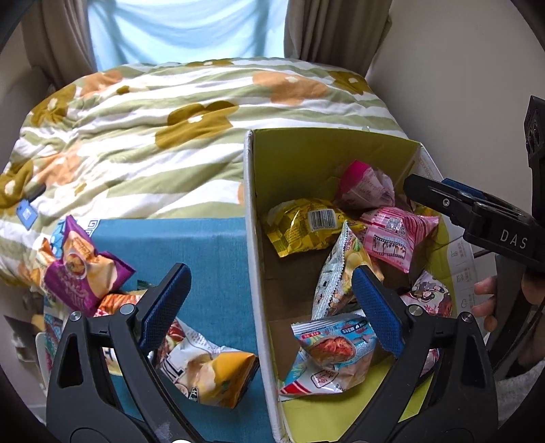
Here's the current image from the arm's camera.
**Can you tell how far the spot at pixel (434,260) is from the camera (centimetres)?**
around 21 centimetres

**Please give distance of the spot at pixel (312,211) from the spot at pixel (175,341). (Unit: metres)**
around 0.20 metres

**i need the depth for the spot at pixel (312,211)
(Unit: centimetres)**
around 24 centimetres

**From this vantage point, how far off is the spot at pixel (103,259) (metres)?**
around 0.19 metres

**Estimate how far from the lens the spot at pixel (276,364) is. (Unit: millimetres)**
around 194 millimetres

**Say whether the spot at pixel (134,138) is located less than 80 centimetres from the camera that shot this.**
yes

